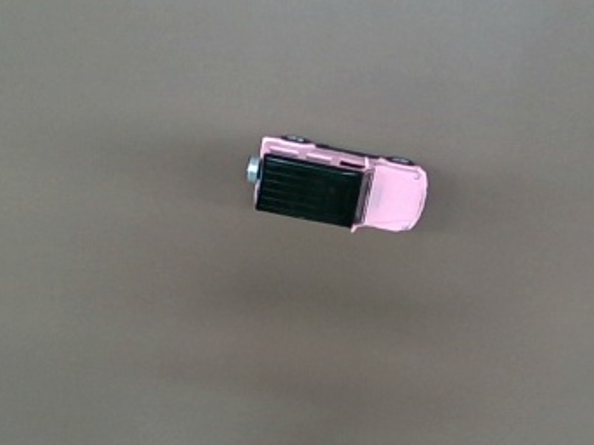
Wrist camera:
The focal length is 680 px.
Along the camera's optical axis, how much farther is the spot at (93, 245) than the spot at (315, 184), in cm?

7.7 centimeters

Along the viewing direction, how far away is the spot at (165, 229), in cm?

54.3 centimeters

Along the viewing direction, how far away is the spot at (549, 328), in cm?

53.8 centimeters

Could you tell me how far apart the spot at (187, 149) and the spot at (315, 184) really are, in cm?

11.0 centimeters

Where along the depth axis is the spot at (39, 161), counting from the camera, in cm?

53.5 centimeters

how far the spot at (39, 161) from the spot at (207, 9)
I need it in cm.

17.5 centimeters

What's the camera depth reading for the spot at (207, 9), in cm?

49.0 centimeters

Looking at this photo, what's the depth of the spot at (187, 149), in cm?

52.2 centimeters

